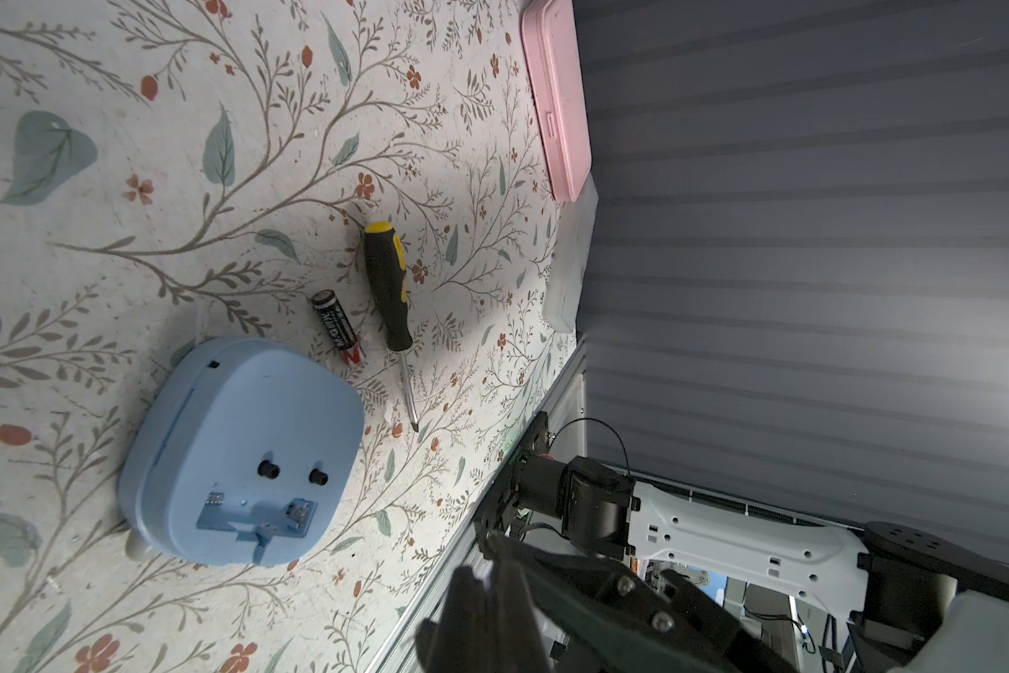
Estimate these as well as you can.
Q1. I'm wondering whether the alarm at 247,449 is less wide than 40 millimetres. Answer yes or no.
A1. no

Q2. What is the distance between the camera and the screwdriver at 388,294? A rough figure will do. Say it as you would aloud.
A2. two hundred sixty-six millimetres

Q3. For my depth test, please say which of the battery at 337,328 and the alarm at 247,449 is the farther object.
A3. the battery

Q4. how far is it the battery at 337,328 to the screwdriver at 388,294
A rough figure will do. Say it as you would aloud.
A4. forty millimetres

